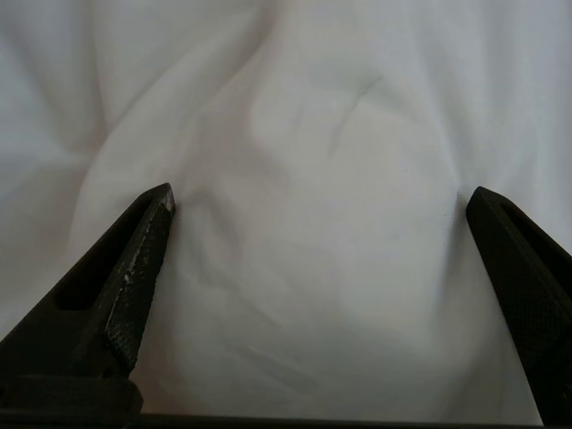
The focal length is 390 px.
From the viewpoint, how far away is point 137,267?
3.78 inches

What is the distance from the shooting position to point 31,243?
176mm

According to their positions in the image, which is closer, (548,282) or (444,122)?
(548,282)

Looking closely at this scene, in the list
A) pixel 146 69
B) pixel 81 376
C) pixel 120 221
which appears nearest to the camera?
pixel 81 376

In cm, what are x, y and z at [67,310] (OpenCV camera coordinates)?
(-4.6, 2.0, 8.1)

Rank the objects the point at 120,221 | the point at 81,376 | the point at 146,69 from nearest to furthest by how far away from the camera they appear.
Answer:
the point at 81,376, the point at 120,221, the point at 146,69

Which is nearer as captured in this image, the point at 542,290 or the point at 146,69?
the point at 542,290

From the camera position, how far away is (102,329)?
0.250 feet

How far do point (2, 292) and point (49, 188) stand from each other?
58 mm

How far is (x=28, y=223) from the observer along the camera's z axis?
172mm

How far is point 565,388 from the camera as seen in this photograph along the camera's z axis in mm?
78

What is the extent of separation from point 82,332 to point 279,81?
8.0 cm

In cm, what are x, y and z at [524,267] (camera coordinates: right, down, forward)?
(5.8, 1.3, 9.2)

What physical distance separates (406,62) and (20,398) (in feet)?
0.423

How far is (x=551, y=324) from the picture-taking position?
0.269ft

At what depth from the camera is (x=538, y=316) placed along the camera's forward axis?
86 mm

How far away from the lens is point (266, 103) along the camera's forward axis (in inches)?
4.33

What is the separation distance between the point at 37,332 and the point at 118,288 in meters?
0.017

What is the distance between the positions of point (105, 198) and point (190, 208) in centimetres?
3.4

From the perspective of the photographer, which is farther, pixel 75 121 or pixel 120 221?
pixel 75 121

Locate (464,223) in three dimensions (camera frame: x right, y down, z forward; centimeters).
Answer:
(5.5, 0.3, 12.0)

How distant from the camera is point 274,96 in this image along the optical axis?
110 mm
